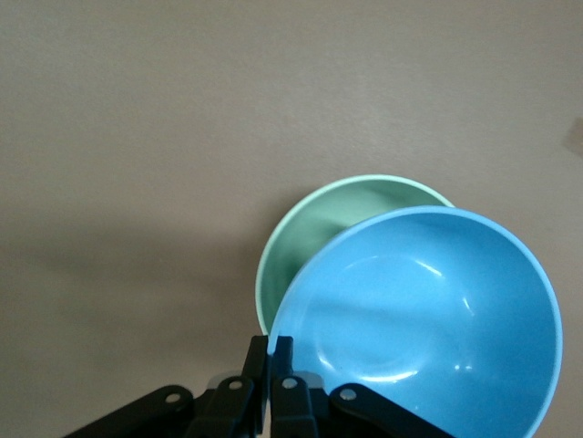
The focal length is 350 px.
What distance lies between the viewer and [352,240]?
0.173 metres

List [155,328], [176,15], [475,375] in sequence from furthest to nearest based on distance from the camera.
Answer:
[155,328], [176,15], [475,375]

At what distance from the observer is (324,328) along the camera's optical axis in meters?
0.186

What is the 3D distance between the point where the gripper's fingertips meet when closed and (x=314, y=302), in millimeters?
35

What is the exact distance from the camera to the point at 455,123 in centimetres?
25.0

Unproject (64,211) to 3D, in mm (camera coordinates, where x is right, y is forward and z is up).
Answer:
(-156, 237, 8)

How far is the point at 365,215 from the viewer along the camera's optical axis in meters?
0.235

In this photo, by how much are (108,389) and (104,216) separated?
126 millimetres

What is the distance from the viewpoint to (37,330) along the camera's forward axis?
245mm

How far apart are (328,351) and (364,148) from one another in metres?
0.138

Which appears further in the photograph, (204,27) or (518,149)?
(518,149)

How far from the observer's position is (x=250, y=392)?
11.4 cm

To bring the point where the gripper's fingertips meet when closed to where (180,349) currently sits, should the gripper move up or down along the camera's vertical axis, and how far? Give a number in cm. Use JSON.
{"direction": "down", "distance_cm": 2.9}

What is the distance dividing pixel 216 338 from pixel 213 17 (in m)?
0.220

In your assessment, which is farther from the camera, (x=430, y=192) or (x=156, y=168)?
(x=156, y=168)

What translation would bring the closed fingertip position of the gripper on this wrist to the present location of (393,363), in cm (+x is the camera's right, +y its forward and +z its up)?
(6.4, 2.7, -1.4)

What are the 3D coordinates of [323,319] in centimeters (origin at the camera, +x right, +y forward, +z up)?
(1.5, 18.5, -5.1)

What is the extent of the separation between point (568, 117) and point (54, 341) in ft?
1.324

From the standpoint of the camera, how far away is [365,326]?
18.9cm

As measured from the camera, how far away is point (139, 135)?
0.769 ft

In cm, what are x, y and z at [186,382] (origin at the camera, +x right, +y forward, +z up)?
(-8.0, 25.8, -11.8)

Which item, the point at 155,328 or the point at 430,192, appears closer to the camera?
the point at 430,192

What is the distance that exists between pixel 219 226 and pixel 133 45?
130 mm

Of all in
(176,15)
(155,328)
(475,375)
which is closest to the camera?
(475,375)

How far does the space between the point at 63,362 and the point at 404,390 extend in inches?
9.15

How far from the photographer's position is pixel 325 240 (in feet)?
0.788

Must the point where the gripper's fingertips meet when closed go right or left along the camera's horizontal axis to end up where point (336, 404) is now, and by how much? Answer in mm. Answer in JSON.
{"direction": "right", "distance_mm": 23}
